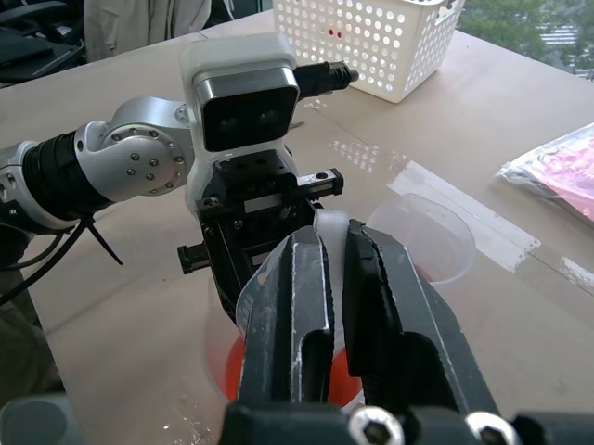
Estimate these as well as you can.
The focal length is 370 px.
- the surface at (x=356, y=99) z-depth: 48 cm
- excess range of the surface at (x=441, y=166) relative to the surface at (x=304, y=262): 33 cm
- nearest to cam (the surface at (x=319, y=297)|the surface at (x=479, y=134)): The surface at (x=319, y=297)
